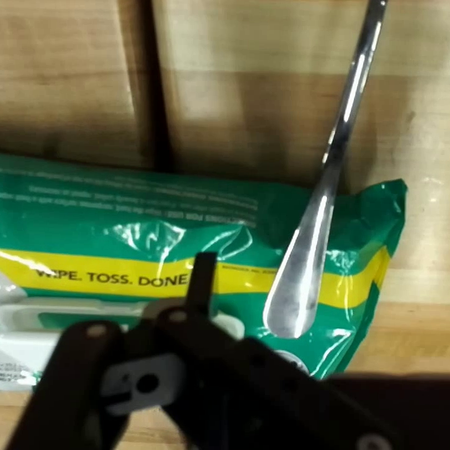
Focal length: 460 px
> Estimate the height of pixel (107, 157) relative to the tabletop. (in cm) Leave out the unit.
0.0
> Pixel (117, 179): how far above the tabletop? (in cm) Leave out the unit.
2.5
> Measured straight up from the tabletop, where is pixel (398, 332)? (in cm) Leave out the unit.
0.0
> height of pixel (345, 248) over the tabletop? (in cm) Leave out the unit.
4.3
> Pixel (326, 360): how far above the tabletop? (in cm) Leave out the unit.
4.1
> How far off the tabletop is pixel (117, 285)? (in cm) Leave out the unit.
4.5
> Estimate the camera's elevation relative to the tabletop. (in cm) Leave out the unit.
17.4
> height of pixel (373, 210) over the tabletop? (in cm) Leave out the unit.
3.1
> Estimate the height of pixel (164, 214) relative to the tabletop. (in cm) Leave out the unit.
3.8
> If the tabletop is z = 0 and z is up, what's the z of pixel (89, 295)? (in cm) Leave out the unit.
4.5
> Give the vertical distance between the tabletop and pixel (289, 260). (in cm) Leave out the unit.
4.7
